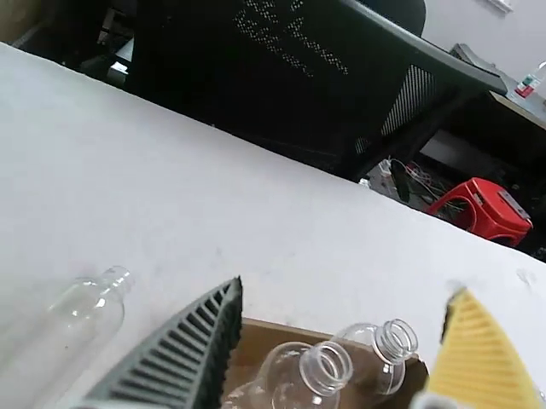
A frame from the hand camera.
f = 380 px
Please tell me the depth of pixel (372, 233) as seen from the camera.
38.8 centimeters
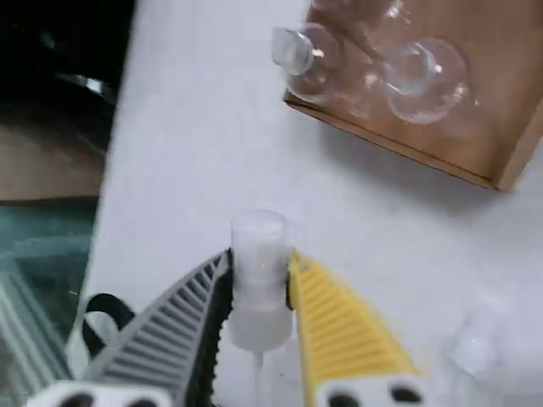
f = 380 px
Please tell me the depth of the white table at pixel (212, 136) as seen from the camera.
40.6 centimeters
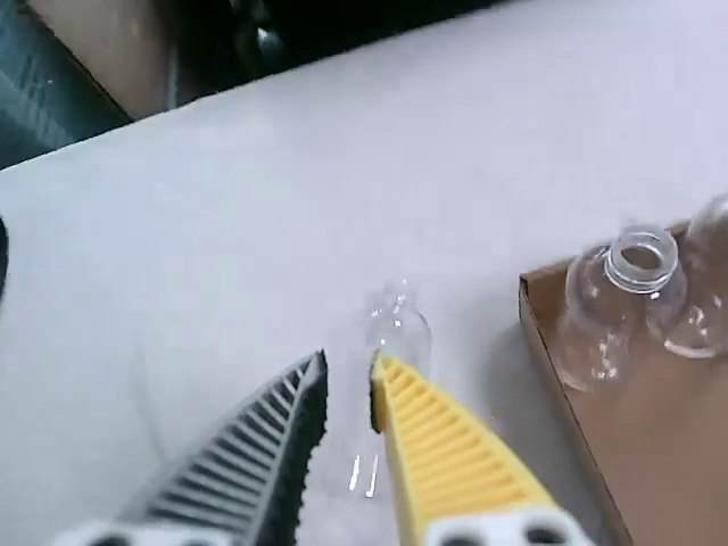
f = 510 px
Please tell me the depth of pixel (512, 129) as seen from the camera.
35.9 centimeters
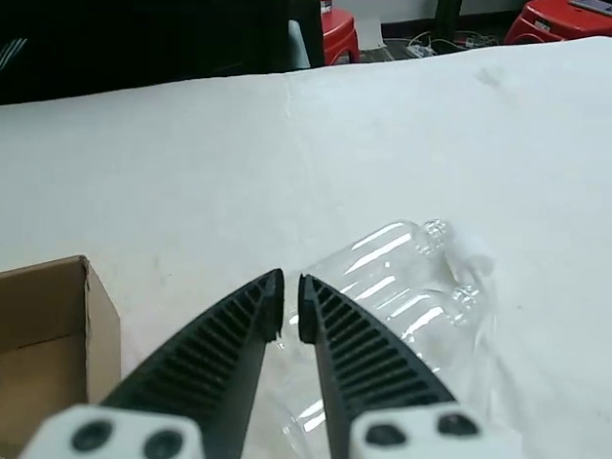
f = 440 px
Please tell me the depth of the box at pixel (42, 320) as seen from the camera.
22.4 centimeters
